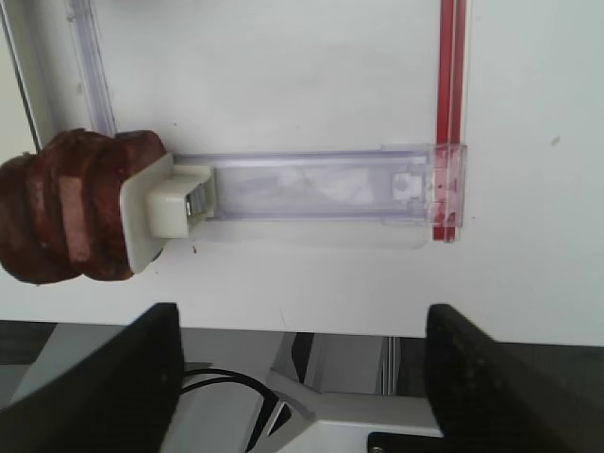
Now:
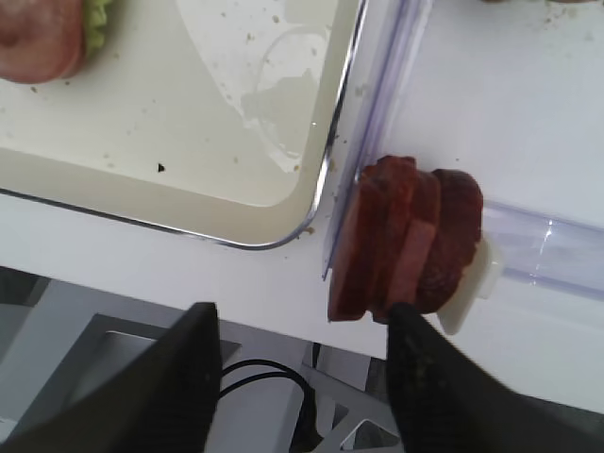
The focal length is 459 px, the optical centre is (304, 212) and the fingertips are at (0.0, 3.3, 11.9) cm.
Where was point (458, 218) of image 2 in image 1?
[111, 167]
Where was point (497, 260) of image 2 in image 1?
[180, 197]
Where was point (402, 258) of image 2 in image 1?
[65, 214]
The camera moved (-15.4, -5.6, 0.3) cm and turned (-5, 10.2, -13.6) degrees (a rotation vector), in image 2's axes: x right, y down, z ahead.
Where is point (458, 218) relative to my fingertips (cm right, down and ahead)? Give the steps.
In image 1: (111, 167)
Lens distortion: small
Corrected for the turn = (111, 167) rotated by (5, -10.2, 13.6) degrees = (26, 60)
Shift in x = 26 - 458 = -432 px
Pixels from centre = 26 - 304 = -278 px
Depth = (focal length * move right - pixels from centre * move ahead) / shift = (459 * (-15.4) - (-278) * 0.3) / (-432) = (-7068.6 - (-83.4)) / (-432) = -6985.2 / (-432) = 16.2 cm
Right of the camera = (x - centre x) * depth / focal length = (458 - 304) * 16.2 / 459 = 5.4 cm
Down from the camera = (y - centre y) * depth / focal length = (218 - 212) * 16.2 / 459 = 0.2 cm
From the fingertips = (right, down, depth) - fingertips = (5.4, 0.2, 16.2) - (0.0, 3.3, 11.9) = (5.4, -3.1, 4.3) cm
Would closing now pinch that exact spot? no
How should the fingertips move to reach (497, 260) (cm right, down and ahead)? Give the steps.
In image 1: (180, 197)
Lens distortion: small
Corrected for the turn = (180, 197) rotated by (5, -10.2, 13.6) degrees = (99, 113)
Shift in x = 99 - 497 = -398 px
Pixels from centre = 99 - 304 = -205 px
Depth = (focal length * move right - pixels from centre * move ahead) / shift = (459 * (-15.4) - (-205) * 0.3) / (-398) = (-7068.6 - (-61.5)) / (-398) = -7007.1 / (-398) = 17.6 cm
Right of the camera = (x - centre x) * depth / focal length = (497 - 304) * 17.6 / 459 = 7.4 cm
Down from the camera = (y - centre y) * depth / focal length = (260 - 212) * 17.6 / 459 = 1.8 cm
From the fingertips = (right, down, depth) - fingertips = (7.4, 1.8, 17.6) - (0.0, 3.3, 11.9) = (7.4, -1.5, 5.7) cm
Would closing now pinch that exact spot? no
